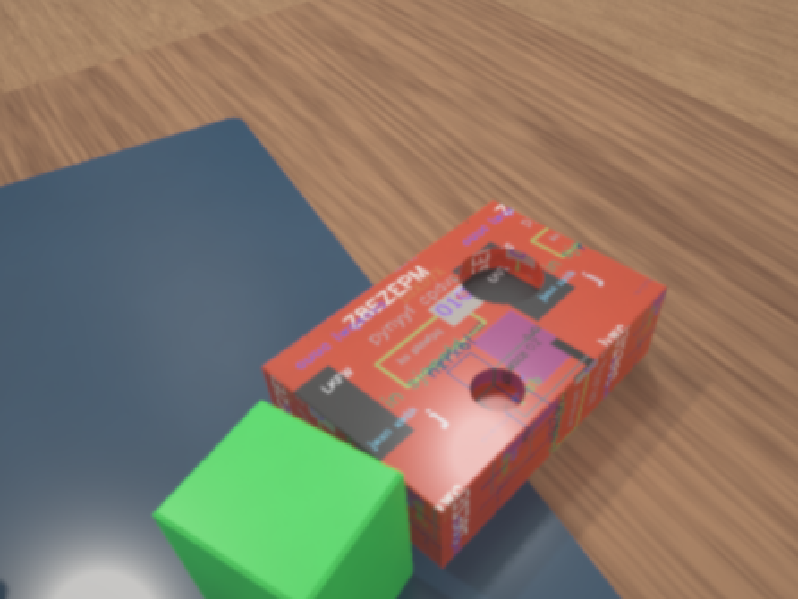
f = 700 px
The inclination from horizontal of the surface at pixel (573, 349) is 0°.
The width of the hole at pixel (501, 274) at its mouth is 0.031 metres.
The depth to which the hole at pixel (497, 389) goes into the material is 0.008 metres.
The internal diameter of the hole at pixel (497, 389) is 0.018 metres.
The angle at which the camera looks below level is 44°.
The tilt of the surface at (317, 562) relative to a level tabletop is 1°.
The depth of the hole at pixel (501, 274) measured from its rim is 0.010 metres.
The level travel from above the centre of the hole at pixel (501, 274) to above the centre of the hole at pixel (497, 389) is 0.054 metres.
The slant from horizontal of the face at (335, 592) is 90°.
